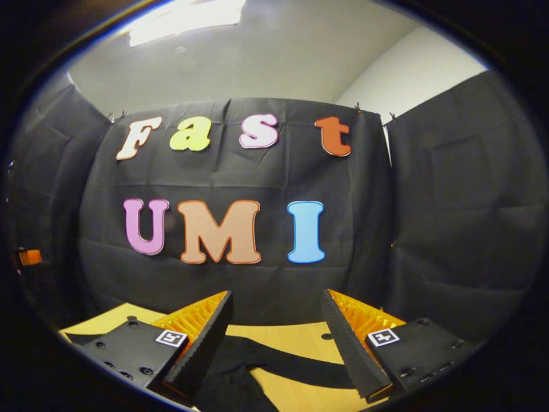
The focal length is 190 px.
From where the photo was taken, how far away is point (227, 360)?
0.373 meters

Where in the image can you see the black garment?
(237, 365)

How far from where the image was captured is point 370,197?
85.1cm

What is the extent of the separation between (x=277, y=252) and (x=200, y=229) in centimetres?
33.9

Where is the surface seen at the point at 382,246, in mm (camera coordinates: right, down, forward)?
(548, 219, 820)

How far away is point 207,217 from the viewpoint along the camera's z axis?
0.756m

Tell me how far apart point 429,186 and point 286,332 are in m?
0.999

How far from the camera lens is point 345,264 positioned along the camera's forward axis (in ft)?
2.481

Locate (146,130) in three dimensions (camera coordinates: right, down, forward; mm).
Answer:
(-764, -540, 859)

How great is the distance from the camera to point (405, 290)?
2.276 feet

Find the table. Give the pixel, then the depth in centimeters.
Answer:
(290, 335), 59.9 centimeters

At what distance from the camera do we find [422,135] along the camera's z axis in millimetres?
697

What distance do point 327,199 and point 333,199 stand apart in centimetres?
2.9

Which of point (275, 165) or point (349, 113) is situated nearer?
point (275, 165)

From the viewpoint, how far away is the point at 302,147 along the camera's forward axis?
87.1 cm

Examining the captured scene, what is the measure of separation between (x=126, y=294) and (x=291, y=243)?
916mm

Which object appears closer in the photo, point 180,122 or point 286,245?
point 286,245

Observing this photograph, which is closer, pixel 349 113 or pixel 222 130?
pixel 222 130

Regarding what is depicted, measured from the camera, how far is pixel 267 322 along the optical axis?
67.8 cm
